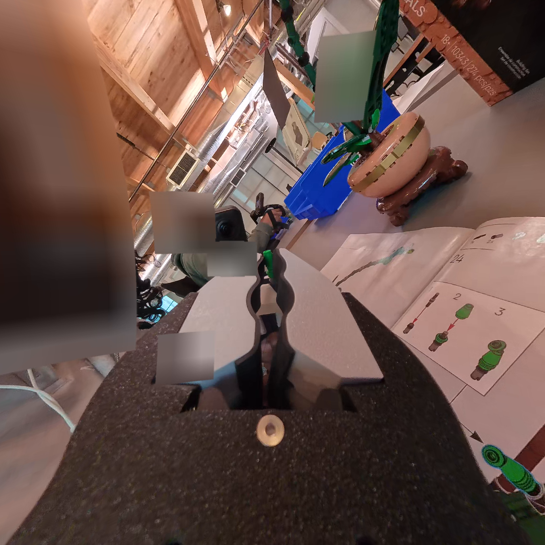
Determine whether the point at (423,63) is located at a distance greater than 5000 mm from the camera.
no
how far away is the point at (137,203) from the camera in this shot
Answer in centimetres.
445.8
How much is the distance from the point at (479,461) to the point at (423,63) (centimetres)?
347.4
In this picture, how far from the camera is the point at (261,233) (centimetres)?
87.1
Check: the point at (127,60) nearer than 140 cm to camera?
no
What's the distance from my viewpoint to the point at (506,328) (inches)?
4.0
